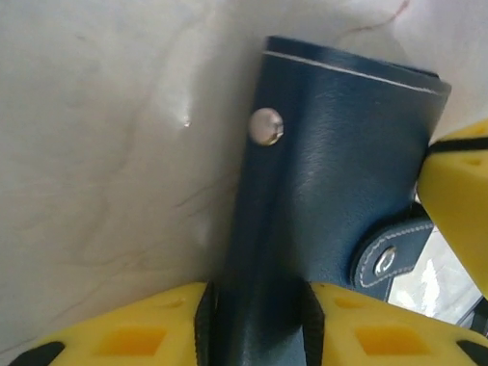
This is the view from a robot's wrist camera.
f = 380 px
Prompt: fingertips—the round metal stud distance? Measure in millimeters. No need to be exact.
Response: 48 mm

